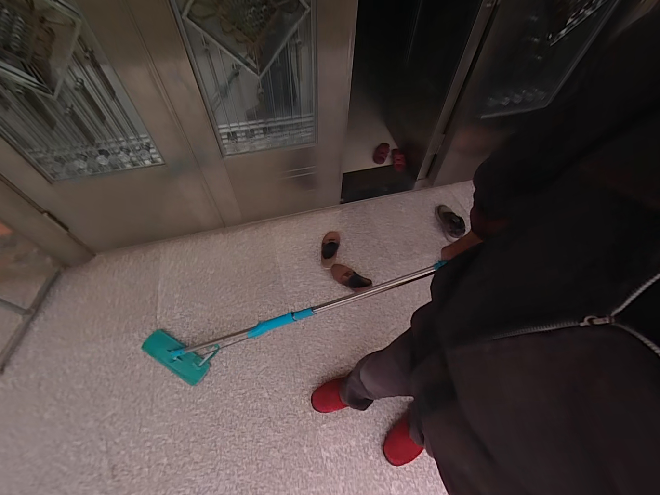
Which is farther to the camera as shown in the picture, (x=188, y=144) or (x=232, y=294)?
(x=232, y=294)

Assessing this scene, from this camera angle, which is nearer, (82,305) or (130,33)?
(130,33)

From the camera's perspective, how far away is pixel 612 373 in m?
0.175

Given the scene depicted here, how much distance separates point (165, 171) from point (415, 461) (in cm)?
151.0

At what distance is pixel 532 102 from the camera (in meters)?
1.457

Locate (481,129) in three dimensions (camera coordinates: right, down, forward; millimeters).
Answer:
(851, -660, 1564)

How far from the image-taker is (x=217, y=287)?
1370 mm

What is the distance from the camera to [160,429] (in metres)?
1.035

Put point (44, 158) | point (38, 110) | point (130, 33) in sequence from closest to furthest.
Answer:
1. point (130, 33)
2. point (38, 110)
3. point (44, 158)

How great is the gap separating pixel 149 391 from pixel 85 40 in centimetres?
120.8

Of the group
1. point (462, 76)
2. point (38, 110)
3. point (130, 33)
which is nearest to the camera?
point (130, 33)

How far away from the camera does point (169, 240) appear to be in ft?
4.884

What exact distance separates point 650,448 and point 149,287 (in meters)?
1.576

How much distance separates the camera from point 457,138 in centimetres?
160.0

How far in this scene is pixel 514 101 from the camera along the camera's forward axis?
4.699 ft

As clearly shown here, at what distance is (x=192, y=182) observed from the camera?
128.9 centimetres

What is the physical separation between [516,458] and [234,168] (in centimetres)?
133.5

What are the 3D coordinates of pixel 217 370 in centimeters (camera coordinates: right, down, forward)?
(-46.7, 51.1, 115.9)

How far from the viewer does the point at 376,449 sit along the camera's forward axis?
1.026 metres

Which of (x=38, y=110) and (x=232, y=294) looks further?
(x=232, y=294)

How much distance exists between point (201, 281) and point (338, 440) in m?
0.929

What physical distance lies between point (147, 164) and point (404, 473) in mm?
1543

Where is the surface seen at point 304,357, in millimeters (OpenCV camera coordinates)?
(-111, 474, 1207)
